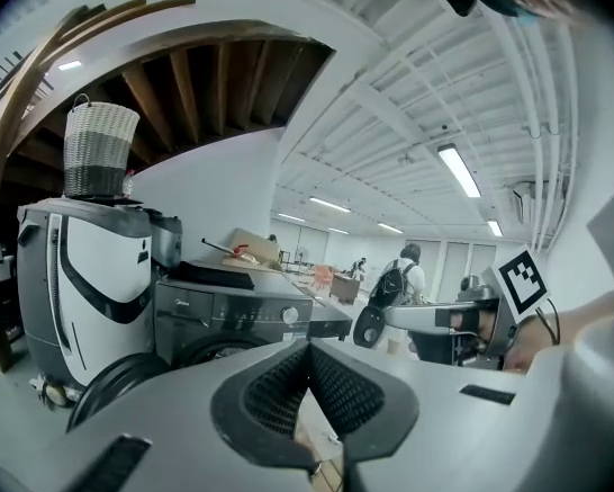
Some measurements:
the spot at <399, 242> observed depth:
5.49m
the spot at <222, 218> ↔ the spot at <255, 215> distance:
0.41m
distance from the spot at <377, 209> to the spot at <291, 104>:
3.79m
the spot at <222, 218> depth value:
1.81m
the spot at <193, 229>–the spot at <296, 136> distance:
1.63m
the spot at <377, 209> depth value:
4.63m
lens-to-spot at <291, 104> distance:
1.57m
